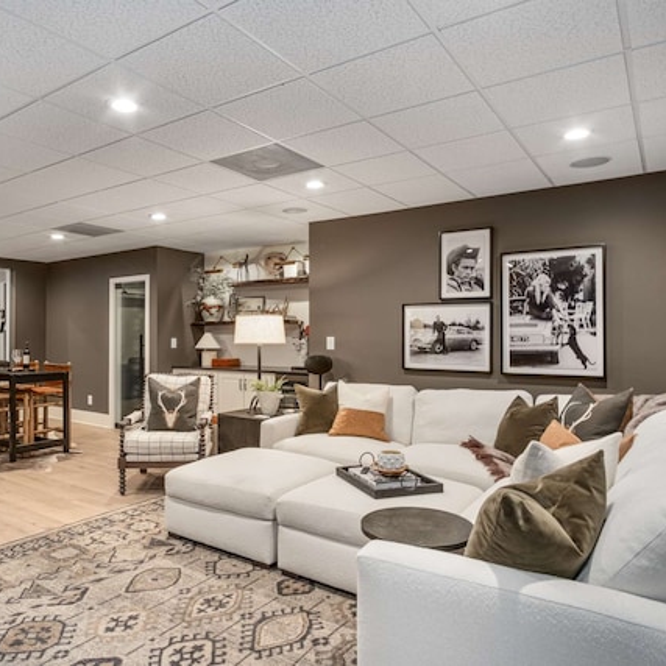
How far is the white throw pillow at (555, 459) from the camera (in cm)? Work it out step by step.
Edge pixels: (516, 458), (618, 464)
Physical size ≈ 35.5 cm
Apparent size = sqrt((618 - 516)^2 + (464 - 458)^2) = 102 px
Focal length ≈ 550 px
Depth = focal length * physical size / apparent size = 550 * 35.5 / 102 = 191.4 cm
